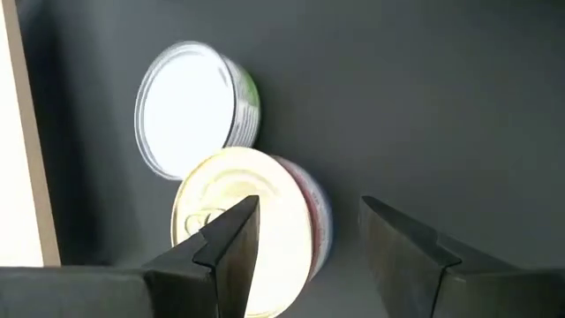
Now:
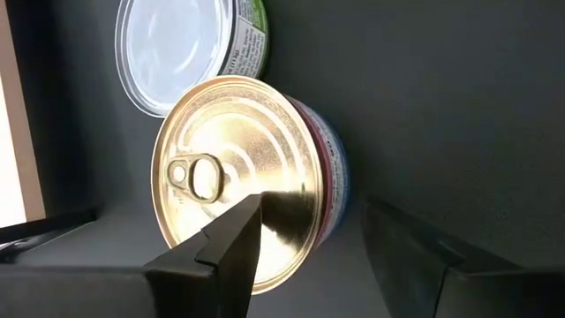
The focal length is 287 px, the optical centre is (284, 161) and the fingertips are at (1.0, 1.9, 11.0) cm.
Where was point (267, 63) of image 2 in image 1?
[260, 128]
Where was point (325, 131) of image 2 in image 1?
[311, 184]
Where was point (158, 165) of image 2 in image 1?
[176, 219]
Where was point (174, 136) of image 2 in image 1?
[189, 196]
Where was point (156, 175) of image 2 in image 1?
[175, 228]
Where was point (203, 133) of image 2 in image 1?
[213, 193]
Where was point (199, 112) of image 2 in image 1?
[209, 177]
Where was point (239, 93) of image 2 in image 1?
[244, 160]
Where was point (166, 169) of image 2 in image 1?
[183, 222]
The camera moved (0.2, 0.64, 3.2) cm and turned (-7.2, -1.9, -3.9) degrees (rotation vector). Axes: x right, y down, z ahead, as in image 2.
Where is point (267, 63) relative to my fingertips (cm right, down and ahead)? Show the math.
Match in image 1: (260, 128)
Lens distortion: small
Without the rotation = (260, 128) rotated by (7.2, 1.9, 3.9) degrees = (273, 90)
Shift in y = 90 - 63 = 27 px
Pixels from centre = 90 - 161 = -71 px
Depth = (focal length * move down - pixels from centre * move ahead) / shift = (287 * 0.64 - (-71) * 3.2) / 27 = (183.68 - (-227.2)) / 27 = 410.88 / 27 = 15.2 cm
Right of the camera = (x - centre x) * depth / focal length = (267 - 284) * 15.2 / 287 = -0.9 cm
Down from the camera = (y - centre y) * depth / focal length = (63 - 161) * 15.2 / 287 = -5.2 cm
Offset = (right, down, depth) - fingertips = (-0.9, -5.2, 15.2) - (1.0, 1.9, 11.0) = (-1.9, -7.1, 4.2) cm
Between the fingers? no
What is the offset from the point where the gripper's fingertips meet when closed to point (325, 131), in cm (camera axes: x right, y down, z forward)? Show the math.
Match in image 1: (311, 184)
Lens distortion: small
Without the rotation = (311, 184) rotated by (7.2, 1.9, 3.9) degrees = (320, 150)
Shift in y = 150 - 131 = 19 px
Pixels from centre = 150 - 161 = -11 px
Depth = (focal length * move down - pixels from centre * move ahead) / shift = (287 * 0.64 - (-11) * 3.2) / 19 = (183.68 - (-35.2)) / 19 = 218.88 / 19 = 11.5 cm
Right of the camera = (x - centre x) * depth / focal length = (325 - 284) * 11.5 / 287 = 1.6 cm
Down from the camera = (y - centre y) * depth / focal length = (131 - 161) * 11.5 / 287 = -1.2 cm
Offset = (right, down, depth) - fingertips = (1.6, -1.2, 11.5) - (1.0, 1.9, 11.0) = (0.6, -3.1, 0.5) cm
Between the fingers? no
